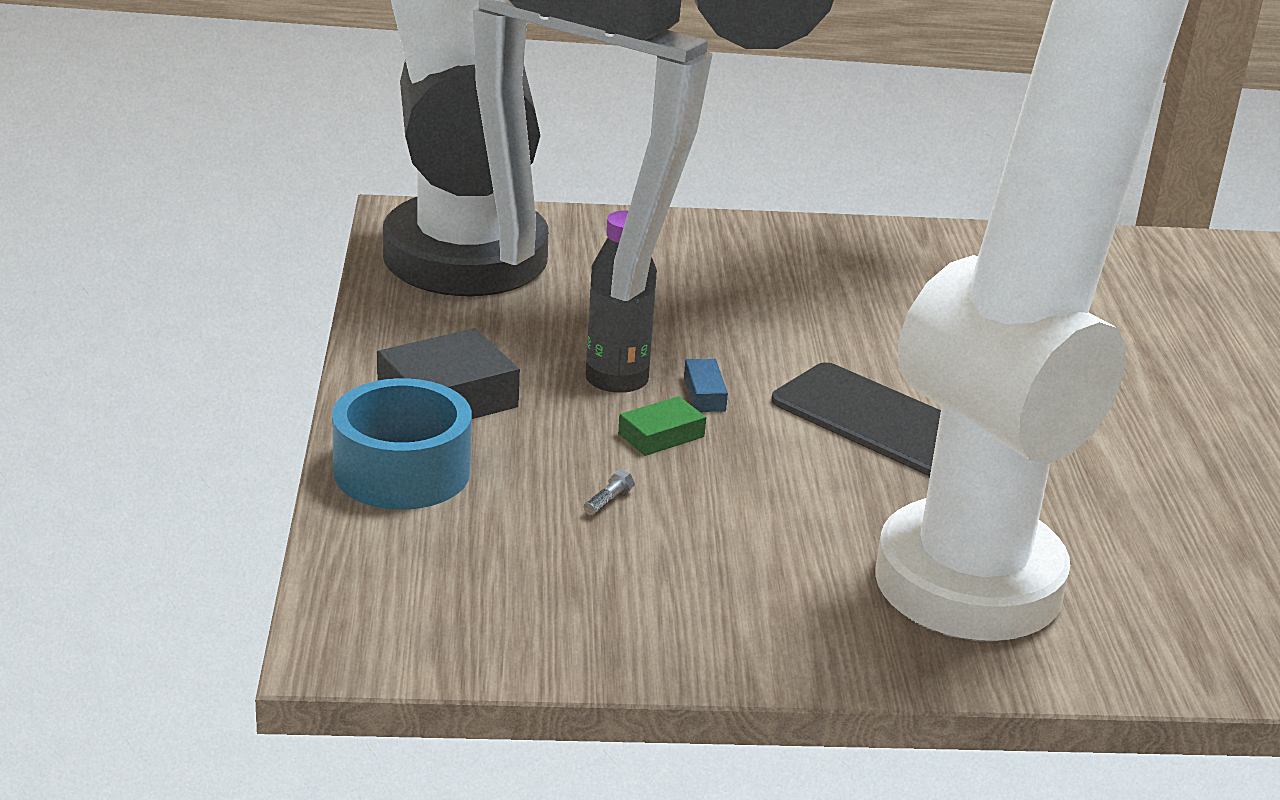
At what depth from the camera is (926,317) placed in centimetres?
118.4

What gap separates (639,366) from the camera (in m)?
1.468

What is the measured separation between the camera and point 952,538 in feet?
4.035

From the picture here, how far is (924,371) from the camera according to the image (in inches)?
46.92

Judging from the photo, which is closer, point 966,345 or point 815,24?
point 966,345

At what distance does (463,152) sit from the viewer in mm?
1535

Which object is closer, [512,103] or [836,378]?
[512,103]

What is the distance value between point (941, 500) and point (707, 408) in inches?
10.78

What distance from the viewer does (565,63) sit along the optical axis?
14.765 ft

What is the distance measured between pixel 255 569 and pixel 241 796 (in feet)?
1.533

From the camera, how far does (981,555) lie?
122.7 centimetres

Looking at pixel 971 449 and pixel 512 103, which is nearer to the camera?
pixel 512 103

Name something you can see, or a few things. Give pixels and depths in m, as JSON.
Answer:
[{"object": "box", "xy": [457, 369], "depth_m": 1.420}, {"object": "block", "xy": [661, 425], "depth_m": 1.401}]

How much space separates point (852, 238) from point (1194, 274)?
0.305 metres

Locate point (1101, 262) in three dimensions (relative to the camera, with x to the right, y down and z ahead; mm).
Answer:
(275, -82, 1149)

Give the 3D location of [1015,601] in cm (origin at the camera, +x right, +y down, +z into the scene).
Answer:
(23.7, 12.7, 121.8)

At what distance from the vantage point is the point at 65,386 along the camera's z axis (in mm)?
3124

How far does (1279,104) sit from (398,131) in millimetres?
2086
